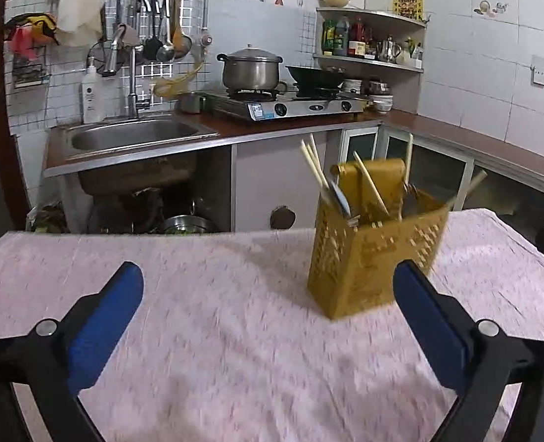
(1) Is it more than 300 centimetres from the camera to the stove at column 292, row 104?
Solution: Nope
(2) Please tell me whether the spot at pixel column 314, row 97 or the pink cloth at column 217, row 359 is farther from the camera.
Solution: spot at pixel column 314, row 97
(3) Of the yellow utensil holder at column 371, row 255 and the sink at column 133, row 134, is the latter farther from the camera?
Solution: Yep
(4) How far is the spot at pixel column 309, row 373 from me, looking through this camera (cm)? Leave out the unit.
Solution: 28.3
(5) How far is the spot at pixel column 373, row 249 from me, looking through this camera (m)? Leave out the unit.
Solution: 0.308
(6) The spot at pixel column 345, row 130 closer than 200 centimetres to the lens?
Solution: Yep
